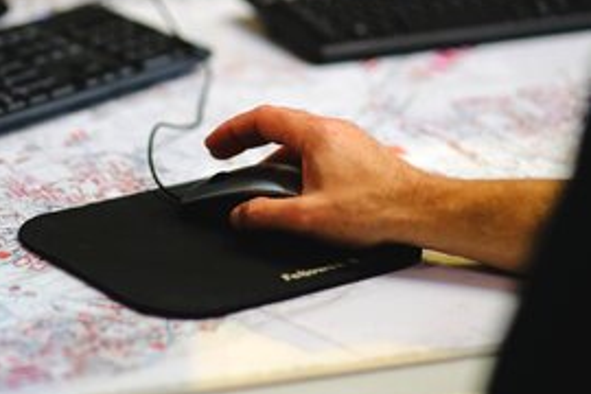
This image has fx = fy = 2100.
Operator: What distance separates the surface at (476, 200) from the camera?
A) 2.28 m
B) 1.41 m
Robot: B
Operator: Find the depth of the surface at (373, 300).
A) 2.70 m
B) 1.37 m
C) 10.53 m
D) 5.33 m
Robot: B
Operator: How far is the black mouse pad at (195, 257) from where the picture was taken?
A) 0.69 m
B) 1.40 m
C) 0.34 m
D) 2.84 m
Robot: B
